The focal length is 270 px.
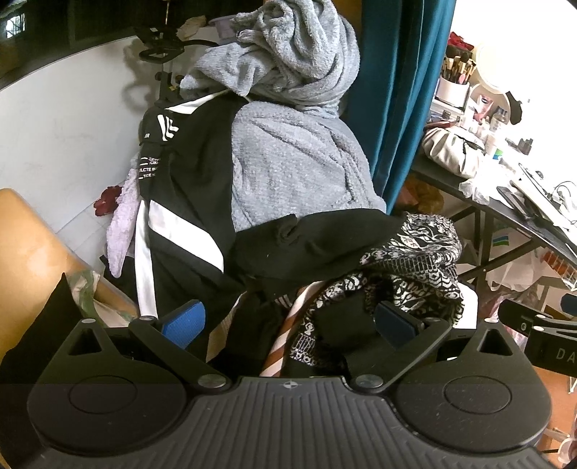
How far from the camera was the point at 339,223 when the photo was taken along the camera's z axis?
42.7 centimetres

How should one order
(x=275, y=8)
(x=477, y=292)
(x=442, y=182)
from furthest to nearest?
1. (x=477, y=292)
2. (x=442, y=182)
3. (x=275, y=8)

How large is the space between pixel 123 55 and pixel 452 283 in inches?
69.92

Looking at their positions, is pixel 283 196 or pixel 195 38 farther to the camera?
pixel 195 38

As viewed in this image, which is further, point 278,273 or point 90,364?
point 278,273

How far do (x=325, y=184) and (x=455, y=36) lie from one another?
0.978 metres

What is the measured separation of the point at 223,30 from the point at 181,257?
905 millimetres

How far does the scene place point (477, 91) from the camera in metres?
0.747

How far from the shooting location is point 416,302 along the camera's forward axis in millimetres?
350

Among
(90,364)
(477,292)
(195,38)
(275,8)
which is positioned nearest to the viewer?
(90,364)

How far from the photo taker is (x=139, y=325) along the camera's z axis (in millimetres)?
84

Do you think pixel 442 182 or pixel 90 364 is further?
pixel 442 182

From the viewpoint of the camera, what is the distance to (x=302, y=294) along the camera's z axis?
1.326ft

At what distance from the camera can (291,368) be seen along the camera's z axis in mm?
378

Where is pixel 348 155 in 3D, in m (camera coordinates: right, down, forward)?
(0.117, -0.165, 0.521)

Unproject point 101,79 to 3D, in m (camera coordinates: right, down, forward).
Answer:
(-1.047, -0.874, 1.011)

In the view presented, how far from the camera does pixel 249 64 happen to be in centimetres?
40.4

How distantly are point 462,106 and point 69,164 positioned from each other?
187.8cm

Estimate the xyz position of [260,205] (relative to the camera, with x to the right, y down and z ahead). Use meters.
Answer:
(-0.049, -0.052, 0.430)

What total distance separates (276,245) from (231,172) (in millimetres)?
140

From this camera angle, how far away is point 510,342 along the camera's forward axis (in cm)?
6.3

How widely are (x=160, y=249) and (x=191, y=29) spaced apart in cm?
147.8

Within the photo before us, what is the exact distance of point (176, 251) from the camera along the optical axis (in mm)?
383
